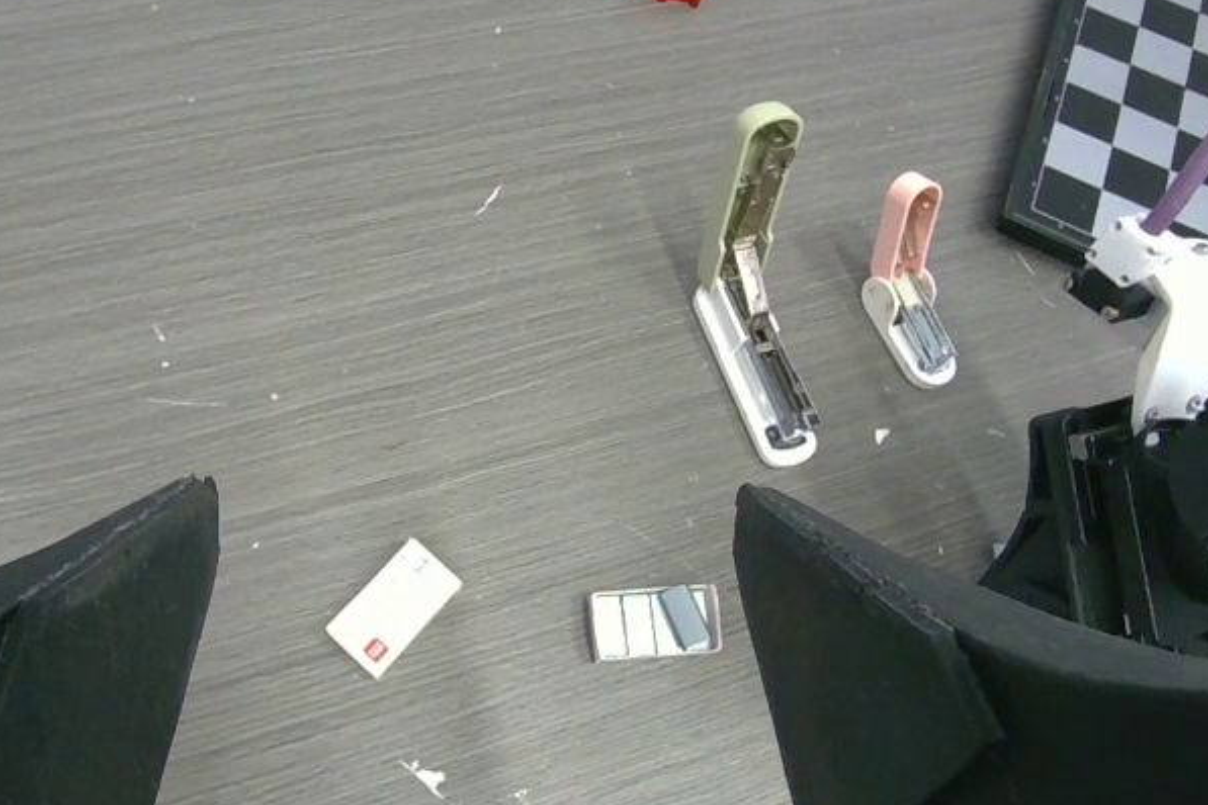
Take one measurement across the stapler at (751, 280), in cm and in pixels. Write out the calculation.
True span ≈ 16.5 cm
Edge pixels: (742, 111), (762, 458)
Apparent span = √((762 − 742)² + (458 − 111)²) = 348 px
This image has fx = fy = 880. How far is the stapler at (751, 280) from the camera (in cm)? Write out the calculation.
Distance from the camera = focal length × true span / apparent span = 880 × 16.5 / 348 = 41.7 cm
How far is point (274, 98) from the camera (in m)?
0.491
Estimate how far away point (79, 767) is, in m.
0.098
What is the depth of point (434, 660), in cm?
38.5
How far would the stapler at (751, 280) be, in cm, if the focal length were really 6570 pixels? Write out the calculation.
Distance from the camera = focal length × true span / apparent span = 6570 × 16.5 / 348 = 311.5 cm
